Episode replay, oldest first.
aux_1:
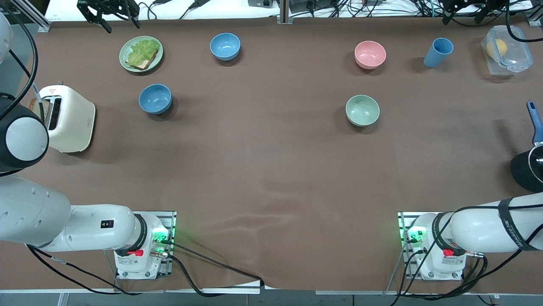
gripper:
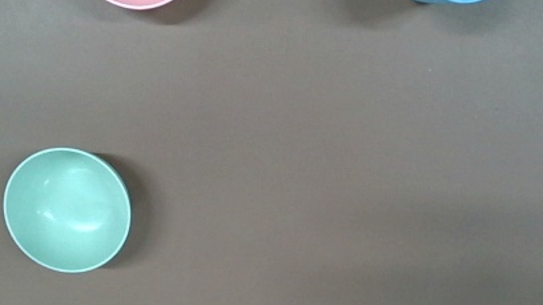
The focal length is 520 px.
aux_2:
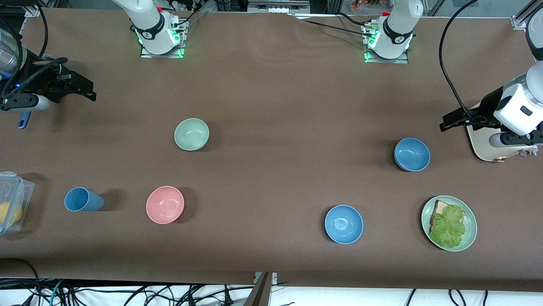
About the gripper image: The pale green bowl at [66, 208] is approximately 14 cm in width.
